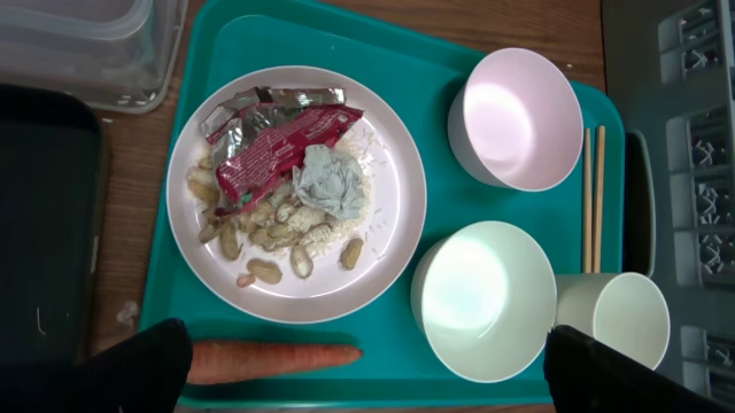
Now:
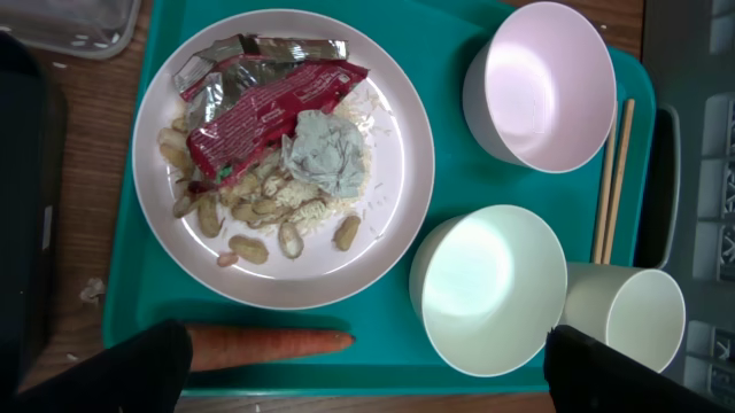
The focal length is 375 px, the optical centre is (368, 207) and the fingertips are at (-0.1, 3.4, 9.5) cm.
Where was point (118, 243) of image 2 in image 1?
[152, 269]
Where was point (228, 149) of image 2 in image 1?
[249, 178]
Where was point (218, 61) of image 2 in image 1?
[239, 109]
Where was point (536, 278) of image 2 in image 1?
[527, 289]
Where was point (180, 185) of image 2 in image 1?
[205, 215]
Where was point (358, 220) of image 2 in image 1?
[361, 242]
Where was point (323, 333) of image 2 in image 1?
[333, 347]
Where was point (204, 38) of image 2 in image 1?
[227, 91]
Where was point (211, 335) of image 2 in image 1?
[233, 348]
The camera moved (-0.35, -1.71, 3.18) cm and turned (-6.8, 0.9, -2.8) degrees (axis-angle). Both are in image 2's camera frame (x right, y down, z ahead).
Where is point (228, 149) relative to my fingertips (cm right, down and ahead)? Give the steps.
In image 1: (249, 178)
Lens distortion: small
With the camera's turn undone = (249, 178) rotated by (6.8, -0.9, 2.8) degrees = (243, 126)
Shift in y = 126 - 149 = -23 px
Pixels from centre = 126 - 207 = -81 px
Depth = (focal length * move down - pixels from centre * move ahead) / shift = (375 * (-1.71) - (-81) * 3.18) / (-23) = (-641.25 - (-257.58)) / (-23) = -383.67 / (-23) = 16.7 cm
Right of the camera = (x - centre x) * depth / focal length = (228 - 368) * 16.7 / 375 = -6.2 cm
Down from the camera = (y - centre y) * depth / focal length = (149 - 207) * 16.7 / 375 = -2.6 cm
Offset = (right, down, depth) - fingertips = (-6.2, -2.6, 16.7) - (-0.1, 3.4, 9.5) = (-6.1, -6.0, 7.2) cm
Between the fingers? no
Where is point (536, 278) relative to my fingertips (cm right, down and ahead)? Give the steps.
In image 1: (527, 289)
Lens distortion: small
With the camera's turn undone = (527, 289) rotated by (6.8, -0.9, 2.8) degrees = (514, 250)
Shift in y = 250 - 278 = -28 px
Pixels from centre = 250 - 207 = 43 px
Depth = (focal length * move down - pixels from centre * move ahead) / shift = (375 * (-1.71) - 43 * 3.18) / (-28) = (-641.25 - 136.74) / (-28) = -777.99 / (-28) = 27.8 cm
Right of the camera ~ 12.6 cm
Down from the camera ~ 5.3 cm
Offset = (right, down, depth) - fingertips = (12.6, 5.3, 27.8) - (-0.1, 3.4, 9.5) = (12.7, 1.9, 18.3) cm
Between the fingers? no
